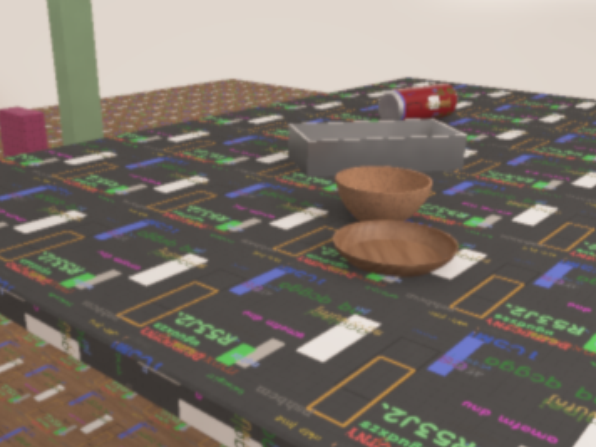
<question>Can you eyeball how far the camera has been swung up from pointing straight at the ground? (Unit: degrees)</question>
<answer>roughly 70 deg</answer>
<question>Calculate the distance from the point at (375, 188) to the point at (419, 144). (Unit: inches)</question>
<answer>roughly 5.9 inches</answer>
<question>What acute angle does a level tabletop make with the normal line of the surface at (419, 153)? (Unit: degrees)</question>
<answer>roughly 0 deg</answer>
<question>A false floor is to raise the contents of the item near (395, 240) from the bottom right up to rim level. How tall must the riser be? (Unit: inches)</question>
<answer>roughly 0.5 inches</answer>
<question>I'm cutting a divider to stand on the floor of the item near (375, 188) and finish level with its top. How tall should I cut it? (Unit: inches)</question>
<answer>roughly 1.4 inches</answer>
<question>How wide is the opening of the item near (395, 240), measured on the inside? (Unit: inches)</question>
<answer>roughly 3.9 inches</answer>
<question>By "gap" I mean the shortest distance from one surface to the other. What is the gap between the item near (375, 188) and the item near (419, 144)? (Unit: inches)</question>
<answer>roughly 4.2 inches</answer>
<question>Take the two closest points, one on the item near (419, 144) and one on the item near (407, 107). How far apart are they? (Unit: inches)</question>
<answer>roughly 5.4 inches</answer>
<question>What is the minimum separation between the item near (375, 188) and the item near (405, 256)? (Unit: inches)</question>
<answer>roughly 0.5 inches</answer>
